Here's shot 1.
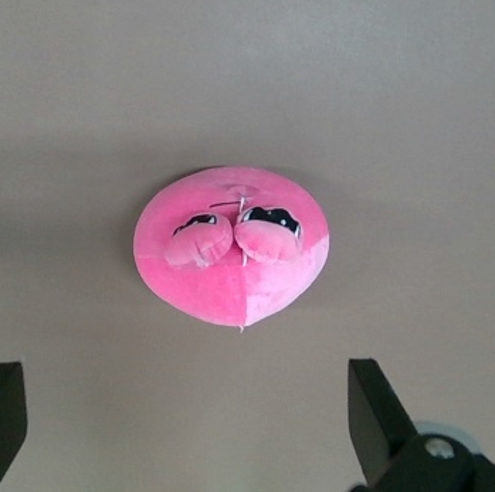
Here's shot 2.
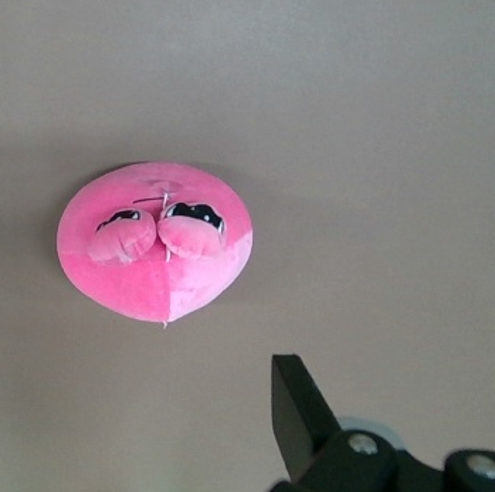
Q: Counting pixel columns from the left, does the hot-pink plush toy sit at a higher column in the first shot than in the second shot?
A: yes
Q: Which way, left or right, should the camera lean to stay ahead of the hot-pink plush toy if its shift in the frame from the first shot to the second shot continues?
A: left
